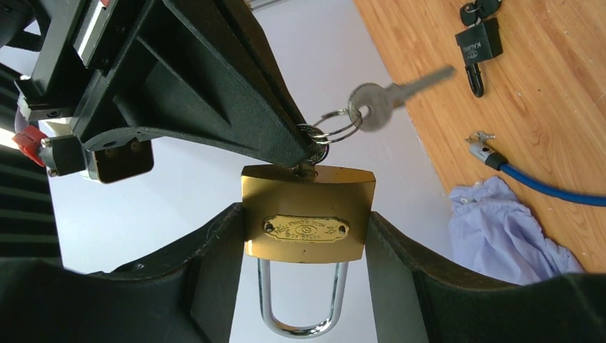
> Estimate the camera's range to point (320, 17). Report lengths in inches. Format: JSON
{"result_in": 34.0}
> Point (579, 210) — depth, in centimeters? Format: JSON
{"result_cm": 37.5}
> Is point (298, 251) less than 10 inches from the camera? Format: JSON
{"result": true}
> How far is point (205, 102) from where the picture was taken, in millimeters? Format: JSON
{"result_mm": 127}
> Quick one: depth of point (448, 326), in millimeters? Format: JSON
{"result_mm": 58}
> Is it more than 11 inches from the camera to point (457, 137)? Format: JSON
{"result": true}
